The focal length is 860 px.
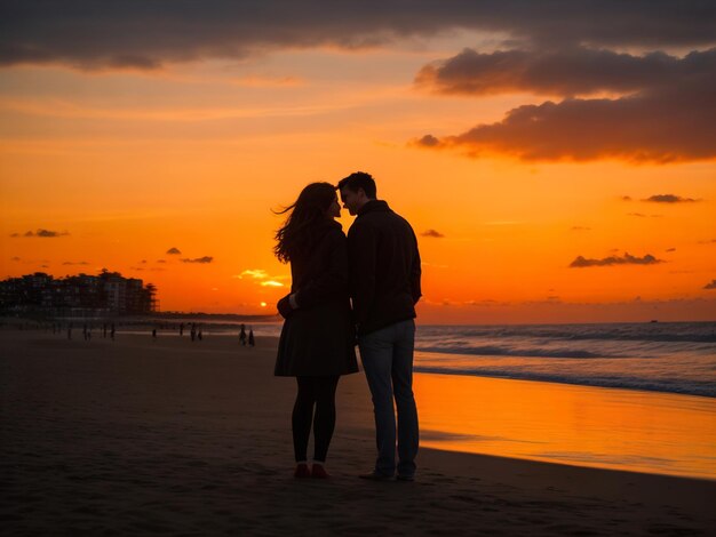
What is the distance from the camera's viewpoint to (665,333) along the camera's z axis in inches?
2739

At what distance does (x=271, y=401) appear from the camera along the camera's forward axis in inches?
583

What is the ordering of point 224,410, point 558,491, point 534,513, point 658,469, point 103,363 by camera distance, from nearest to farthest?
point 534,513 → point 558,491 → point 658,469 → point 224,410 → point 103,363

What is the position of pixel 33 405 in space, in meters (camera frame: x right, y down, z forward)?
(-4.28, 1.80, 11.31)

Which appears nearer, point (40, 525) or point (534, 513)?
point (40, 525)

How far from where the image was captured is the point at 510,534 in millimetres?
4605

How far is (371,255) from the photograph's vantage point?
614 cm

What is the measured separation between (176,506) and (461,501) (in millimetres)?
1823

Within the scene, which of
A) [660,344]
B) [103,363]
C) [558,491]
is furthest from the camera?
[660,344]

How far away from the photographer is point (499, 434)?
35.0 ft

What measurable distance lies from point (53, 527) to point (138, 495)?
921 millimetres

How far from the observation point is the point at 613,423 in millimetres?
12250

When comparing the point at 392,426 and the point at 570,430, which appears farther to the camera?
the point at 570,430

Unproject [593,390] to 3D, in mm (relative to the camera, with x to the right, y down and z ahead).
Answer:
(5345, 2770, 19484)

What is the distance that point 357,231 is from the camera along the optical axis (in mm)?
6223

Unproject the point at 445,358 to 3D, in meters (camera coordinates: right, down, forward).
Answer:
(3.85, 3.96, 37.75)

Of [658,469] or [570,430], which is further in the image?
[570,430]

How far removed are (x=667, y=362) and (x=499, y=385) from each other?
14.7 meters

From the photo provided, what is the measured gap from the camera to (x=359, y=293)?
612 cm

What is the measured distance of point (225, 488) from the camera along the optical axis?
18.5 feet

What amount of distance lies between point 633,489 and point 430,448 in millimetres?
2784

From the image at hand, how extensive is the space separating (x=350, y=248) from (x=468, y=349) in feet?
141

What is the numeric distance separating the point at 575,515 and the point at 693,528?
0.67 metres
